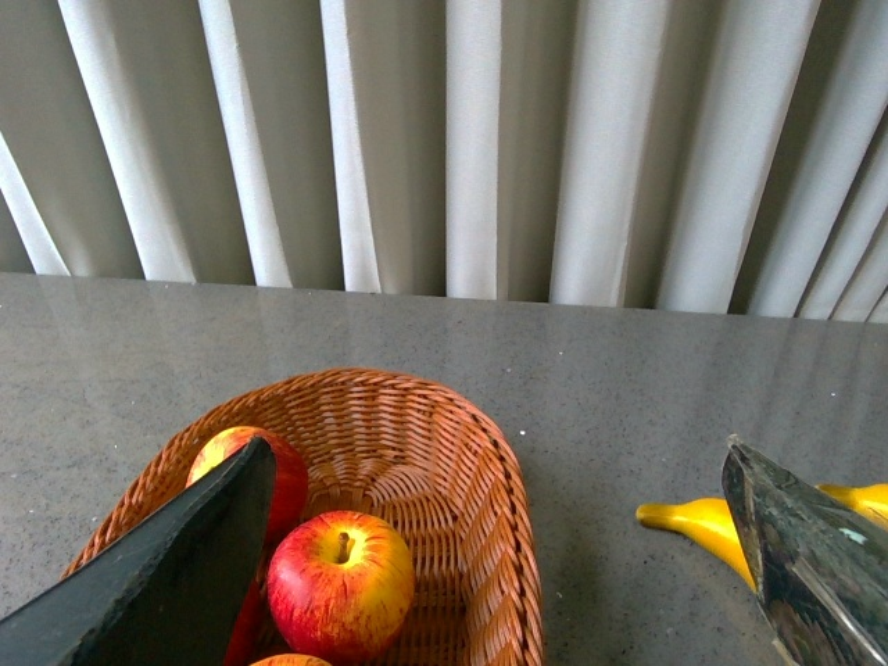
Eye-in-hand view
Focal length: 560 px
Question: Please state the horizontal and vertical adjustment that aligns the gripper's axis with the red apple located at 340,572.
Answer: Move 2.2 inches to the left and 6.1 inches down.

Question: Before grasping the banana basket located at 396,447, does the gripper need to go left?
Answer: yes

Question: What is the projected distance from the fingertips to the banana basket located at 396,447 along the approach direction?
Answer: About 9.8 inches, forward only.

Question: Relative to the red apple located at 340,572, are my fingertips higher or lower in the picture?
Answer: In the picture, the fingertips appear higher than the red apple located at 340,572.

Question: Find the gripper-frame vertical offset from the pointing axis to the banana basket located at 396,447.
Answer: Shift 8.4 inches down.

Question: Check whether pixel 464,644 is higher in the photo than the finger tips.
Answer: No.

